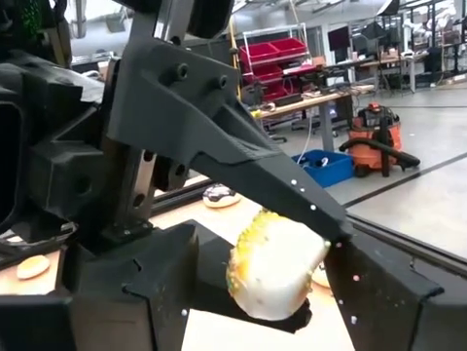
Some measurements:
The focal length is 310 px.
[request] Please report the distance between the lens and the yellow sprinkled donut at (272, 265). Use inches. Return JSON.
[reply] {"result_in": 3.5}
